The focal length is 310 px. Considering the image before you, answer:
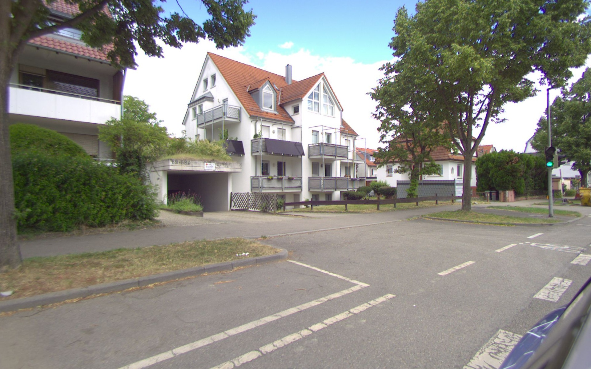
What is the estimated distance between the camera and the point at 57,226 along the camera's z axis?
7141 millimetres

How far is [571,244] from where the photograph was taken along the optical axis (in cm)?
782

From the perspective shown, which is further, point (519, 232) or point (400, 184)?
point (400, 184)

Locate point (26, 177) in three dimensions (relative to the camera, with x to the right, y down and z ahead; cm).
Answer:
(-585, -7, 675)

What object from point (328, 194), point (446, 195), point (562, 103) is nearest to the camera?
point (446, 195)

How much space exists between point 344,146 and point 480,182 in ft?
50.7

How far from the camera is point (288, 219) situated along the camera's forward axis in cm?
1188

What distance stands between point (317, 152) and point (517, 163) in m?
18.8

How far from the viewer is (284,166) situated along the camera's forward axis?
2592 centimetres

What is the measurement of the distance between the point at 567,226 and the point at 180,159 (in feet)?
53.6

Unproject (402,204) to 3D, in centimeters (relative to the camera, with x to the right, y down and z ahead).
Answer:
(647, 130, 1784)

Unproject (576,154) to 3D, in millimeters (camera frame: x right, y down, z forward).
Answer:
(29284, -2660, 31344)

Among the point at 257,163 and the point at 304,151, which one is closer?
the point at 257,163

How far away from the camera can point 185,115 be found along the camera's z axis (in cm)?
3176

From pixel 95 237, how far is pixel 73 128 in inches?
418

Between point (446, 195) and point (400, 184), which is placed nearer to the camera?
point (446, 195)

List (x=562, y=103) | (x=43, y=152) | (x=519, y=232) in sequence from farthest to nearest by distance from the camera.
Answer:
(x=562, y=103) → (x=519, y=232) → (x=43, y=152)

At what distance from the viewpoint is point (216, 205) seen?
18.9 metres

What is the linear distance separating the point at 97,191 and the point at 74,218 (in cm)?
77

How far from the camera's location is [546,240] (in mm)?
8433

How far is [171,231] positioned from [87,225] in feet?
6.51

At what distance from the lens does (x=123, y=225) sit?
808 centimetres

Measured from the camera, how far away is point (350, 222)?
37.6 ft
